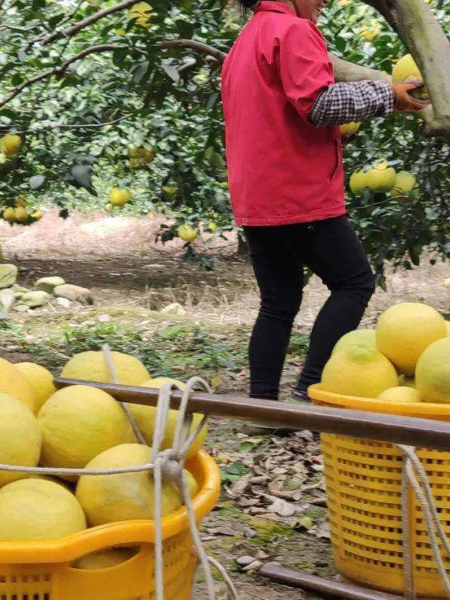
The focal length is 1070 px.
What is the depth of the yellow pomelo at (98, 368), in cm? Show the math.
Opposite edges: (62, 367), (149, 374)
True size: about 18.3 cm
Apparent size = sqrt((149 - 62)^2 + (374 - 367)^2) = 87 px
Depth = focal length * true size / apparent size = 1070 * 18.3 / 87 = 225.1 cm
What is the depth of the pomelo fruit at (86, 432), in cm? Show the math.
Opposite edges: (40, 427), (132, 427)
True size: about 17.3 cm
Apparent size = 132 - 40 = 92 px
Depth = focal length * true size / apparent size = 1070 * 17.3 / 92 = 201.2 cm
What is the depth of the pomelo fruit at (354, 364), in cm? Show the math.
Opposite edges: (321, 379), (398, 378)
True size: about 20.1 cm
Apparent size = sqrt((398 - 321)^2 + (379 - 378)^2) = 77 px
Depth = focal length * true size / apparent size = 1070 * 20.1 / 77 = 279.3 cm
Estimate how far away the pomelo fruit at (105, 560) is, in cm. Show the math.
Opposite edges: (73, 568), (136, 551)
True size: about 11.1 cm
Apparent size = sqrt((136 - 73)^2 + (568 - 551)^2) = 65 px
Depth = focal length * true size / apparent size = 1070 * 11.1 / 65 = 182.7 cm
